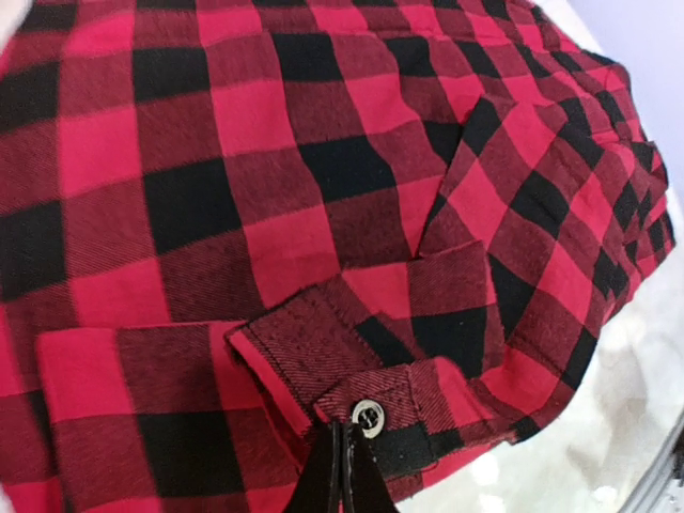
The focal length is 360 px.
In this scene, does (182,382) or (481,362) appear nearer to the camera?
(182,382)

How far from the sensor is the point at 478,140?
0.210m

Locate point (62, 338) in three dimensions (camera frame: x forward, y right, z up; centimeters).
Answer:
(11.5, -11.3, -3.6)

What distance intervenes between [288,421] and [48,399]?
9.9 centimetres

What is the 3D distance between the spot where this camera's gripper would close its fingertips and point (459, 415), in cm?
4.2

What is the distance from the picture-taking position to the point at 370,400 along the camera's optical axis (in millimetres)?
105

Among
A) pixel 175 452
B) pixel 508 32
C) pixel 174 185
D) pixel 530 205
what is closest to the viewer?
pixel 175 452

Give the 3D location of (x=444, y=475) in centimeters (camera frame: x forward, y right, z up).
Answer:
(14.6, 5.0, -10.7)

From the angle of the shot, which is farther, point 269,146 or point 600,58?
point 600,58

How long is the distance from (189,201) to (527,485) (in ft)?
0.834

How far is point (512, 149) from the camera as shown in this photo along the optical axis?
0.719ft

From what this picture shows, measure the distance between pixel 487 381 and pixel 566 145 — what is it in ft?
0.576

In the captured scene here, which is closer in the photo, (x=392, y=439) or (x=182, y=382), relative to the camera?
(x=392, y=439)

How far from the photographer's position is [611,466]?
20.6cm

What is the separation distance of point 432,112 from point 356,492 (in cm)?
22.0

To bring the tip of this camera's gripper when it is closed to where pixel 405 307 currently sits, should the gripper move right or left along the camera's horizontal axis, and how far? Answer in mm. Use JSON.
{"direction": "right", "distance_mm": 30}

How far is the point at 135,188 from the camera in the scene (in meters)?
0.143

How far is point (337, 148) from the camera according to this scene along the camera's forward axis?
0.187 m

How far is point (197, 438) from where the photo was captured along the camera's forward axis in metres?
0.127

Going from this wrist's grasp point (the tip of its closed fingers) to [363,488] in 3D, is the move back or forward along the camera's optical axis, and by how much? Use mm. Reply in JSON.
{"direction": "back", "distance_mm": 31}

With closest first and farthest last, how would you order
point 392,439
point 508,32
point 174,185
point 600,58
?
1. point 392,439
2. point 174,185
3. point 508,32
4. point 600,58

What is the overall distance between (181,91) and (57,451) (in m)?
0.175

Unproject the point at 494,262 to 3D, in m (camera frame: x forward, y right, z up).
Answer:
(0.202, 0.091, -0.007)

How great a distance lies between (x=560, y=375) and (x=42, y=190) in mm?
269

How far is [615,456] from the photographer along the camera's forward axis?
21.0 cm

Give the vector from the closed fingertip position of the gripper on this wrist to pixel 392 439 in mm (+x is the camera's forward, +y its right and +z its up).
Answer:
(7, 16, -5)

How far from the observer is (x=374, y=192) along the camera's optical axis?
0.181m
